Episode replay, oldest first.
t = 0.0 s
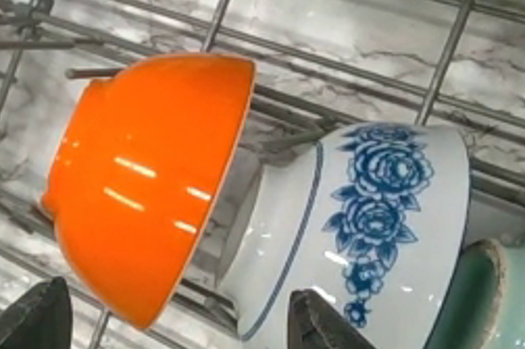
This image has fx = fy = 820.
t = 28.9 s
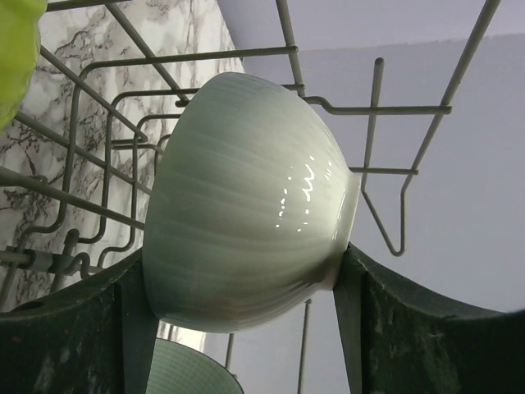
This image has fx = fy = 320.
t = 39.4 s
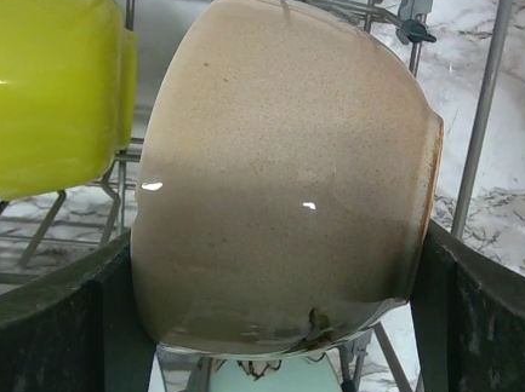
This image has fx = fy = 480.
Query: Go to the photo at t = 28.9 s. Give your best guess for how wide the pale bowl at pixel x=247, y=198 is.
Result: 0.073 m
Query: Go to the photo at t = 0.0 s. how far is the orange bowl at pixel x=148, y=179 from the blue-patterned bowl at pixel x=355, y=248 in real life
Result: 0.078 m
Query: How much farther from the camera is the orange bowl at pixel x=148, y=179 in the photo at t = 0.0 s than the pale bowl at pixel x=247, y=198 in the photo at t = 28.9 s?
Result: 0.183 m
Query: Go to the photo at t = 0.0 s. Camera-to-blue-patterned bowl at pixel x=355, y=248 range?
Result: 0.244 m
